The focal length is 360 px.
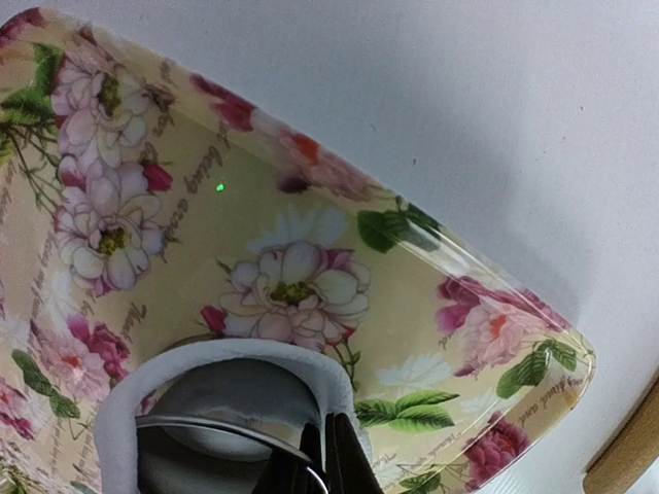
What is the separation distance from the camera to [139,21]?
2.68 inches

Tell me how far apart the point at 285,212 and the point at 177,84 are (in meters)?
0.039

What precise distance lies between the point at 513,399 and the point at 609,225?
0.235 ft

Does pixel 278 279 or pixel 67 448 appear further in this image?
pixel 67 448

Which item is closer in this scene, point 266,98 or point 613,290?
point 266,98

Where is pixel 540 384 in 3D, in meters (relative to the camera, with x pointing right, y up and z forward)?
(0.081, -0.051, 0.108)

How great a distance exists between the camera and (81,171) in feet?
0.256

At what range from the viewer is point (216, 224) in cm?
8.5

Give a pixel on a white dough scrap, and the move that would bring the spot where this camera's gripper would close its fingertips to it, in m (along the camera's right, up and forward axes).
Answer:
(205, 361), offset (-0.034, 0.020, -0.004)

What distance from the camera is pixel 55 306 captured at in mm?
91

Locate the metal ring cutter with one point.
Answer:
[223,424]

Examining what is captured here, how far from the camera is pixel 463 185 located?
0.282 ft

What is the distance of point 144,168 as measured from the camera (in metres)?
0.079

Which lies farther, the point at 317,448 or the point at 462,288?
the point at 462,288

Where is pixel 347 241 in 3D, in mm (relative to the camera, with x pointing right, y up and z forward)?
(6, 2, 87)

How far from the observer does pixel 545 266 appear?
95 mm

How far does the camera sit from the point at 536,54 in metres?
0.073

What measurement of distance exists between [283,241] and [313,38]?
0.162 ft

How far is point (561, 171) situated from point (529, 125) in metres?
0.018
